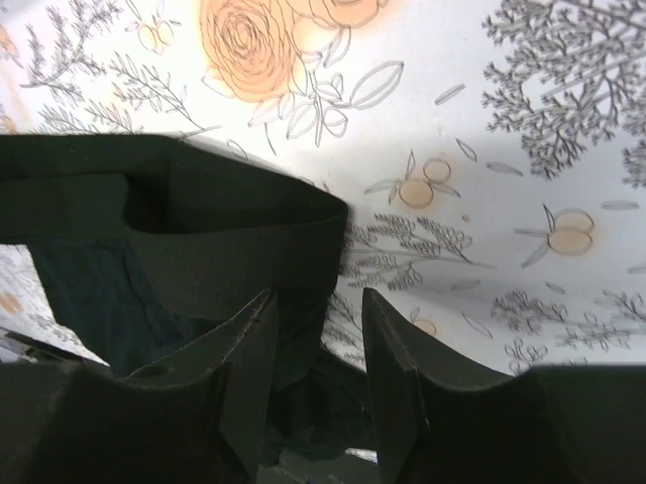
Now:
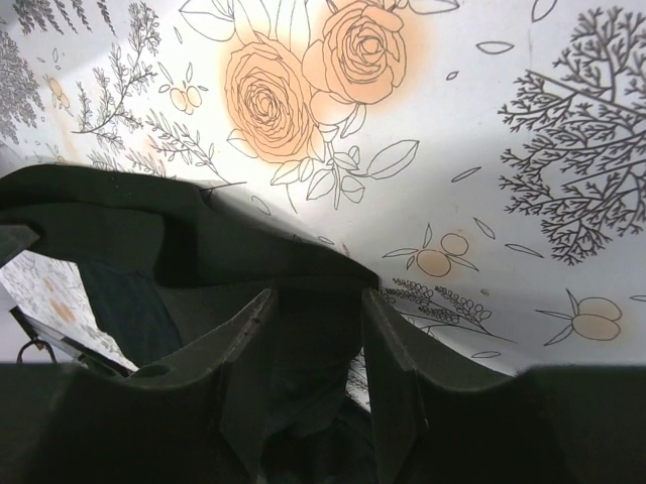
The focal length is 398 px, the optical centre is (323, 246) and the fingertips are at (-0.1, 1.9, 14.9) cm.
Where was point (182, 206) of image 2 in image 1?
[148, 159]
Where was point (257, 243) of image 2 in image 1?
[235, 188]
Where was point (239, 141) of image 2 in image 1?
[215, 80]
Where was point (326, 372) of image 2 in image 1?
[297, 313]
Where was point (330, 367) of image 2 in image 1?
[301, 307]
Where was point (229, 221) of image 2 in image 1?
[204, 165]
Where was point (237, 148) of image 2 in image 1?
[213, 88]
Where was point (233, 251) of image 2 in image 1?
[208, 199]
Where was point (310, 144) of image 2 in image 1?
[291, 77]
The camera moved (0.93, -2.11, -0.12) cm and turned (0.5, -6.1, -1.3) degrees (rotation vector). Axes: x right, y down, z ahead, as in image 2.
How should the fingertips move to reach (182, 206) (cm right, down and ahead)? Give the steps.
In image 1: (148, 159)
Lens distortion: small
Without the rotation = (148, 159) rotated by (-0.5, 6.1, 1.3) degrees = (199, 163)
Shift in y = 163 - 206 = -43 px
Pixels from centre = 163 - 246 = -83 px
Depth = (focal length · move down - pixels from centre · move ahead) / shift = (398 · (-2.11) - (-83) · (-0.12)) / (-43) = (-839.78 - 9.96) / (-43) = -849.74 / (-43) = 19.8 cm
Right of the camera = (x - centre x) · depth / focal length = (182 - 323) · 19.8 / 398 = -7.0 cm
Down from the camera = (y - centre y) · depth / focal length = (206 - 246) · 19.8 / 398 = -2.0 cm
From the fingertips = (right, down, depth) - fingertips = (-7.0, -2.0, 19.8) - (-0.1, 1.9, 14.9) = (-6.9, -3.9, 4.9) cm
If I closed now, would that point be between the fingertips? no
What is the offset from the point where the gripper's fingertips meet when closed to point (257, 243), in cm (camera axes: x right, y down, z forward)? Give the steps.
In image 1: (235, 188)
Lens distortion: small
Without the rotation = (235, 188) rotated by (-0.5, 6.1, 1.3) degrees = (280, 191)
Shift in y = 191 - 243 = -52 px
Pixels from centre = 191 - 246 = -55 px
Depth = (focal length · move down - pixels from centre · move ahead) / shift = (398 · (-2.11) - (-55) · (-0.12)) / (-52) = (-839.78 - 6.6) / (-52) = -846.38 / (-52) = 16.3 cm
Right of the camera = (x - centre x) · depth / focal length = (257 - 323) · 16.3 / 398 = -2.7 cm
Down from the camera = (y - centre y) · depth / focal length = (243 - 246) · 16.3 / 398 = -0.1 cm
From the fingertips = (right, down, depth) - fingertips = (-2.7, -0.1, 16.3) - (-0.1, 1.9, 14.9) = (-2.6, -2.0, 1.4) cm
If I closed now, would that point be between the fingertips? no
